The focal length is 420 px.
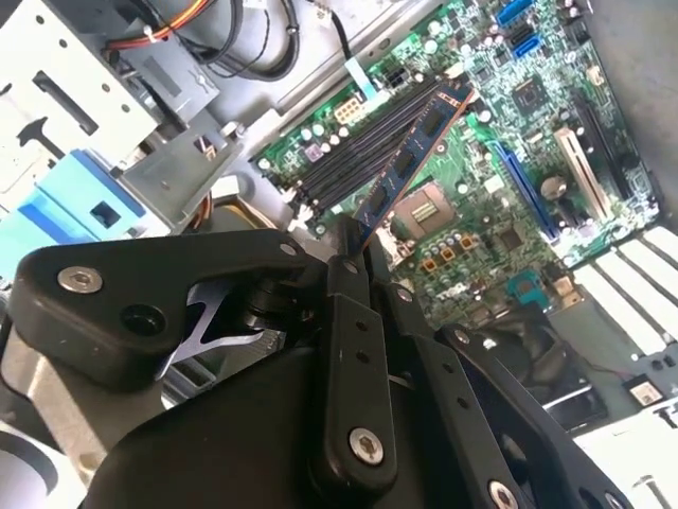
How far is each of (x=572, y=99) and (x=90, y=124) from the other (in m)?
0.311

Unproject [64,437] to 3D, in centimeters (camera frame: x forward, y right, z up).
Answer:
(6.3, -4.2, -2.8)

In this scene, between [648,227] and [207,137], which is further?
[648,227]

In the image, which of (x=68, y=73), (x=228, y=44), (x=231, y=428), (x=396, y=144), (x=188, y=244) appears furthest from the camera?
(x=396, y=144)

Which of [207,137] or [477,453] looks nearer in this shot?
[477,453]

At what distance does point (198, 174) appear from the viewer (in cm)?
25.5

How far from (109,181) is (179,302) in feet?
0.453

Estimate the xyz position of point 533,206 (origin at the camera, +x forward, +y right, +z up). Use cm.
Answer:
(33.7, 15.8, 3.8)

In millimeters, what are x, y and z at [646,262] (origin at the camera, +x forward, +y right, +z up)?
(331, 246, -7)

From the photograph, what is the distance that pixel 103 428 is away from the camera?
0.199 ft

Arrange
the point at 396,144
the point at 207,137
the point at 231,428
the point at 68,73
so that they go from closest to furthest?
the point at 231,428 < the point at 68,73 < the point at 207,137 < the point at 396,144

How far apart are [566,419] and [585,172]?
0.594 ft

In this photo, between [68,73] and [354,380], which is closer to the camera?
[354,380]

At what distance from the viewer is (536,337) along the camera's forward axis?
30.8 centimetres

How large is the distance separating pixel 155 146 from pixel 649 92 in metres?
0.306

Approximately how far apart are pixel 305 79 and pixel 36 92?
187mm

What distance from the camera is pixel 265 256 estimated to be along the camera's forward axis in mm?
104

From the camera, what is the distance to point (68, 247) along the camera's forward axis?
0.074 metres

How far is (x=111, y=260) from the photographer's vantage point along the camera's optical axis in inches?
3.02

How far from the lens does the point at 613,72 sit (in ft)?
0.938

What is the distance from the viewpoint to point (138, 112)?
17.6cm

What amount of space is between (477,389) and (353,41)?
10.84 inches

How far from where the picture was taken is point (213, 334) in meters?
0.101
